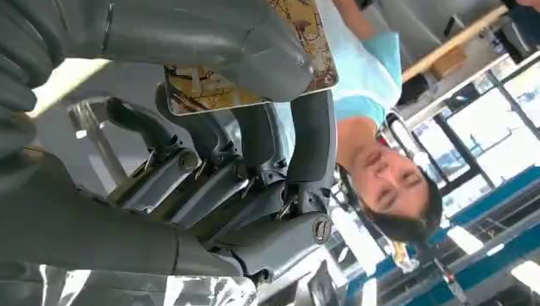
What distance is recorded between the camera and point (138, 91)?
2.29 m

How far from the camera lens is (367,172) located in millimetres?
821

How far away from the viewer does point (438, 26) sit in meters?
2.68

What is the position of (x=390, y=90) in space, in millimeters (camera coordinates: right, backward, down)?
(289, -880, -150)

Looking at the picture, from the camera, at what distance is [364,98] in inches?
33.72

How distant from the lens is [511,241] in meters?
4.03

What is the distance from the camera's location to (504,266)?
4005 mm

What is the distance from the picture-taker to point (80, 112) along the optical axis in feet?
6.75

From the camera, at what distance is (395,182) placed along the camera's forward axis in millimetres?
794

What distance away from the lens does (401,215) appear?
794 millimetres
